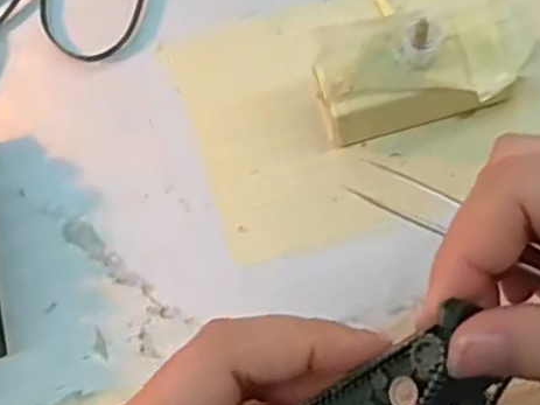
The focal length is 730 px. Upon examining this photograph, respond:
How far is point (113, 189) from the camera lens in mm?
311

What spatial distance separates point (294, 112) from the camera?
1.008 feet

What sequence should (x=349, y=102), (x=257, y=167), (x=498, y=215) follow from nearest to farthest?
1. (x=498, y=215)
2. (x=349, y=102)
3. (x=257, y=167)

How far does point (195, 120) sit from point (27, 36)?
0.089 m

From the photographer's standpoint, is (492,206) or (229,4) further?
(229,4)

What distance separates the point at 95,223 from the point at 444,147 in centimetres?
14.6

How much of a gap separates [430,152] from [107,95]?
141 mm

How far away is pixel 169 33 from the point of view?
12.88 inches

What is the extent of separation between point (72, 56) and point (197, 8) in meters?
0.058

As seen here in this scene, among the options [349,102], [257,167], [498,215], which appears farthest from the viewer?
[257,167]

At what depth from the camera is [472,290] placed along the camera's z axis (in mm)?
174

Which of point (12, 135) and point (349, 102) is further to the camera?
point (12, 135)

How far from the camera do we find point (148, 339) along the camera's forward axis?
0.950ft

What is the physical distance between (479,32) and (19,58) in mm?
200

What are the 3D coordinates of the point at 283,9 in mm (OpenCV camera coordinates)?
(7, -86, 325)

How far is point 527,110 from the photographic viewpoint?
295 mm

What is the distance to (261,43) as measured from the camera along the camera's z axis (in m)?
0.321

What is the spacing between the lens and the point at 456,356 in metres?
0.171

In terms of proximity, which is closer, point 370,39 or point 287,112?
point 370,39

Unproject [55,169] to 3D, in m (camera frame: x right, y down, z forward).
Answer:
(-0.089, -0.014, 0.317)

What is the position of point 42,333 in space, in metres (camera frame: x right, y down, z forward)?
(-0.087, 0.050, 0.297)

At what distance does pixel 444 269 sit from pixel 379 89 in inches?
4.27

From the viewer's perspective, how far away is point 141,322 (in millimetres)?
292
